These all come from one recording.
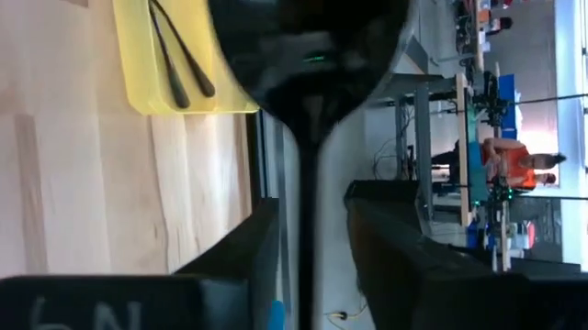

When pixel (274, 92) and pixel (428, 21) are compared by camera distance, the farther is pixel (428, 21).
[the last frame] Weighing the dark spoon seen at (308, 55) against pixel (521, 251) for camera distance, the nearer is the dark spoon seen at (308, 55).
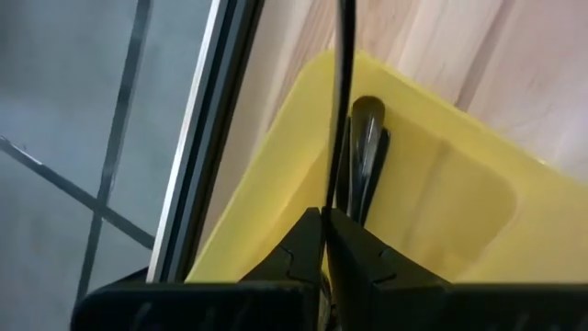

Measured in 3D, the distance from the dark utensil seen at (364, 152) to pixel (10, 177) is 2.336 metres.
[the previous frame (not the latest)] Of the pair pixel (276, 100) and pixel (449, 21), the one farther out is pixel (449, 21).
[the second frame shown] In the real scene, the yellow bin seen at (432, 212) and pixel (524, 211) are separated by 0.045 metres, point to point.
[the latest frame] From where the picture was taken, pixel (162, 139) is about 1.299 metres away.
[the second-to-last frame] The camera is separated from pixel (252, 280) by 0.058 metres.
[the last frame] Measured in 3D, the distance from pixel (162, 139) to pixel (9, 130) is 1.141 metres.
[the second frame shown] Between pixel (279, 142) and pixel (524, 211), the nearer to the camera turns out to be pixel (524, 211).
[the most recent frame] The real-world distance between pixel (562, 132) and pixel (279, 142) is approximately 0.154 metres.
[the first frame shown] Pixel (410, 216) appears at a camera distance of 2.164 metres.
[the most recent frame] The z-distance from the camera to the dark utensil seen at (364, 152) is 0.165 metres.
